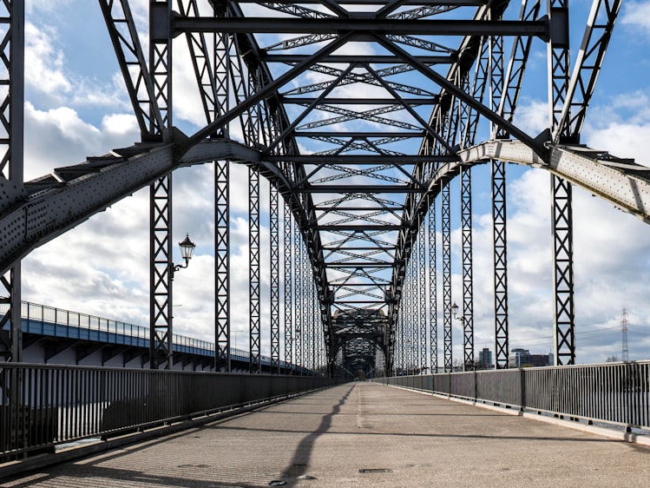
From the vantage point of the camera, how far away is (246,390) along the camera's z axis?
26.2 m

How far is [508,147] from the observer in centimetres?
2178

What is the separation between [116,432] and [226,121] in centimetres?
907

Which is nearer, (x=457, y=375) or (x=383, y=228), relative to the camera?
(x=457, y=375)

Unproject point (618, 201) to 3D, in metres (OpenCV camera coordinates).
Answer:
(5.00, -0.72, 14.48)

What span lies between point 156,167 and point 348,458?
8.86 meters

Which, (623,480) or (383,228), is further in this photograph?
(383,228)

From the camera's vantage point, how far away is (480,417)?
19123mm

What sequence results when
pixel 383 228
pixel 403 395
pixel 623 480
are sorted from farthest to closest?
pixel 383 228
pixel 403 395
pixel 623 480

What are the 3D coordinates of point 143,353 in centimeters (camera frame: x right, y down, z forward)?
(-1028, 624, 4929)

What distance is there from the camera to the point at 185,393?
56.4 feet

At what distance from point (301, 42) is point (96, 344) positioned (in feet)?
59.2

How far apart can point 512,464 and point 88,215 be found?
742cm

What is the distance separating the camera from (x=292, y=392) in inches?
1710

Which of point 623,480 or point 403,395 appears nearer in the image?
point 623,480

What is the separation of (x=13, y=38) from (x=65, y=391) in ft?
14.5

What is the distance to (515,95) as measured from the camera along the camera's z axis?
83.7 feet

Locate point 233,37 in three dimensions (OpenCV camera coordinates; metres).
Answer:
(-3.34, -7.50, 31.52)

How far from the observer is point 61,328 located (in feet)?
119

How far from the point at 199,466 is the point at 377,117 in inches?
1301

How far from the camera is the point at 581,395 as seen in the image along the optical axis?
1493cm

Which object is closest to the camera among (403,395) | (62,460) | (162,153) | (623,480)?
(623,480)

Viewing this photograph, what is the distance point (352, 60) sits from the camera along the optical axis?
32.6m
